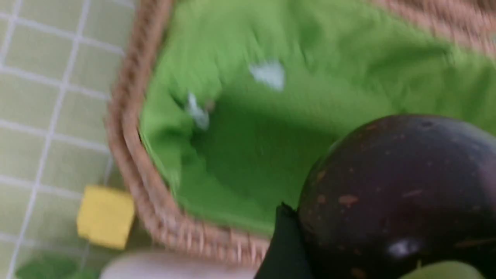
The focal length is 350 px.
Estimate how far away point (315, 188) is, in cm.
9.3
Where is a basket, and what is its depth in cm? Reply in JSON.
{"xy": [458, 20], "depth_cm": 24.7}
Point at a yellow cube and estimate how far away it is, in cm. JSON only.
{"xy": [105, 216], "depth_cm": 24.9}
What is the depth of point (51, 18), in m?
0.286
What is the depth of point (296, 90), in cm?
30.5
